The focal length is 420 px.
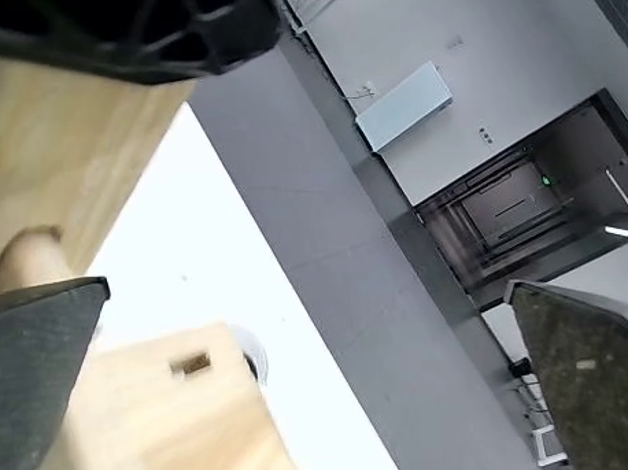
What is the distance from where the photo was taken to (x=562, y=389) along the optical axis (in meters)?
0.074

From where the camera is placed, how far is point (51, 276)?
10.6 centimetres

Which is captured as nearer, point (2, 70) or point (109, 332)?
point (2, 70)

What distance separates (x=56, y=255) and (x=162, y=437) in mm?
104

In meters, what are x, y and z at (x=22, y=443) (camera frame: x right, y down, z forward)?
(-0.046, 0.033, 0.063)

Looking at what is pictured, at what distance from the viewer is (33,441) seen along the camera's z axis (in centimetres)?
6.5

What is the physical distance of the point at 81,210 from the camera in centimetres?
11.6

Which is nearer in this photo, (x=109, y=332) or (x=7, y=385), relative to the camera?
(x=7, y=385)

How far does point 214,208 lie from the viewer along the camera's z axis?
0.453m

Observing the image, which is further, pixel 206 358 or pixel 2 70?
pixel 206 358

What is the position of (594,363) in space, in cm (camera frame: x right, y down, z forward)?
(4.6, 2.1, 6.7)

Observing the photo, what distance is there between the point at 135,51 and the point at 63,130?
3.6 cm

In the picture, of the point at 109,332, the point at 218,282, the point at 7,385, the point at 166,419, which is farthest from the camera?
the point at 218,282

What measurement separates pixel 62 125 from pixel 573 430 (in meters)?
0.114

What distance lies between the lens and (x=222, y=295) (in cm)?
39.2

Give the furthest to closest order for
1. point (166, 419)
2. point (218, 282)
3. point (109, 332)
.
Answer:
1. point (218, 282)
2. point (109, 332)
3. point (166, 419)

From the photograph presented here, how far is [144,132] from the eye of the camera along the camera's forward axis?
106 mm

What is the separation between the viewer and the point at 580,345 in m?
0.070

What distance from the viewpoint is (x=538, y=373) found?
0.275 feet

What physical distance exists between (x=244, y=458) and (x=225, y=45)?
194 millimetres

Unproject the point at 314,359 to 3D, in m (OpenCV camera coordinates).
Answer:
(0.001, 0.137, 0.447)

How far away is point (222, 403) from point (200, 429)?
0.061 feet

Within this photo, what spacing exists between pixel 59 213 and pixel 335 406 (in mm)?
383
